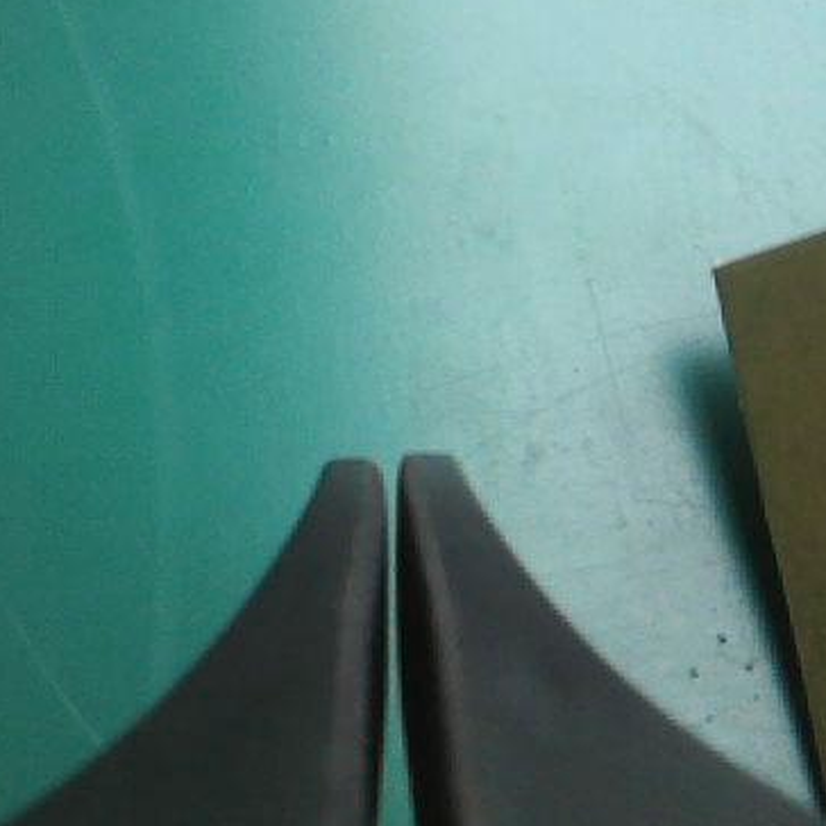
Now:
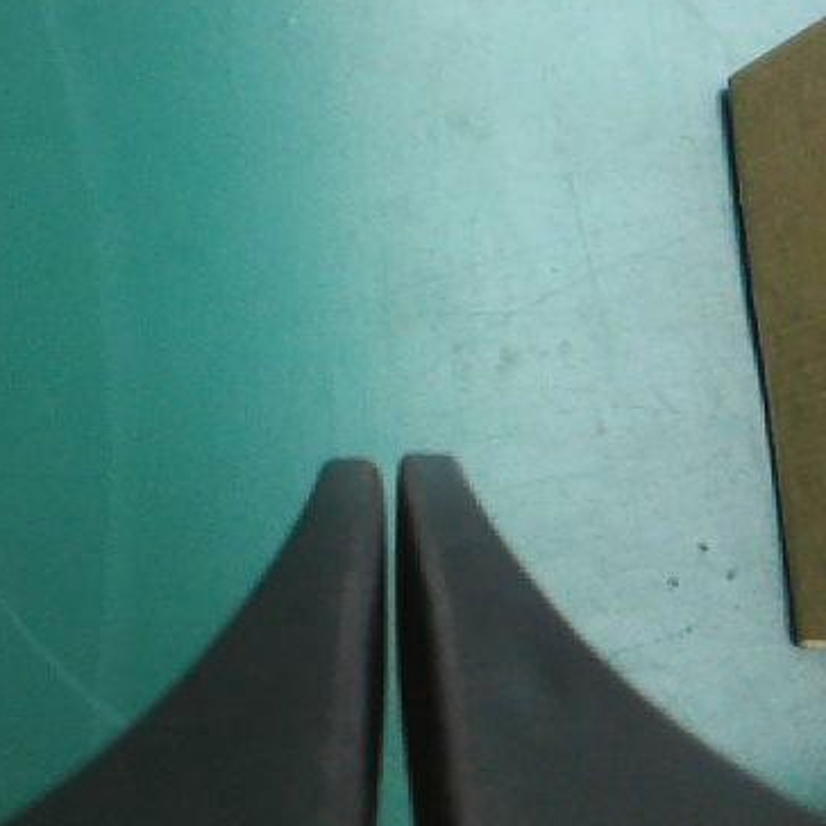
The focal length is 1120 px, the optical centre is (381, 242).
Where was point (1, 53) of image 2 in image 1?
[70, 171]
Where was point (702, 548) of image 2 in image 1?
[720, 639]
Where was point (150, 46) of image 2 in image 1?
[204, 164]
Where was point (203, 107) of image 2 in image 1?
[250, 219]
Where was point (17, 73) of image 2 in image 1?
[83, 189]
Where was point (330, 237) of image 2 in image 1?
[365, 338]
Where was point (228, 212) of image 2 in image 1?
[271, 314]
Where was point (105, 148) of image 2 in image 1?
[161, 256]
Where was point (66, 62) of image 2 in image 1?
[128, 179]
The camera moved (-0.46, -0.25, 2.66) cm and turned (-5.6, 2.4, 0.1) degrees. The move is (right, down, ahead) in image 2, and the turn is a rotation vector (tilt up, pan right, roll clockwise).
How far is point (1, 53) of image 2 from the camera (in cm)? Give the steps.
In image 1: (70, 171)
Lens distortion: small
With the camera's turn undone = (70, 171) rotated by (5.6, -2.4, -0.1) degrees = (15, 59)
Parallax in x = 15 − 1 = 14 px
Pixels from centre = 15 − 381 = -366 px
Depth = (focal length × move right − pixels from centre × move ahead) ÷ parallax = (1120 × (-0.46) − (-366) × 2.66) ÷ 14 = (-515.2 − (-973.56)) ÷ 14 = 458.36 ÷ 14 = 32.7 cm
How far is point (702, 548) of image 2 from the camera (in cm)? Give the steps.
In image 1: (720, 639)
Lens distortion: small
With the camera's turn undone = (720, 639) rotated by (5.6, -2.4, -0.1) degrees = (661, 515)
Parallax in x = 661 − 702 = -41 px
Pixels from centre = 661 − 381 = 280 px
Depth = (focal length × move right − pixels from centre × move ahead) ÷ parallax = (1120 × (-0.46) − 280 × 2.66) ÷ (-41) = (-515.2 − 744.8) ÷ (-41) = -1260 ÷ (-41) = 30.7 cm
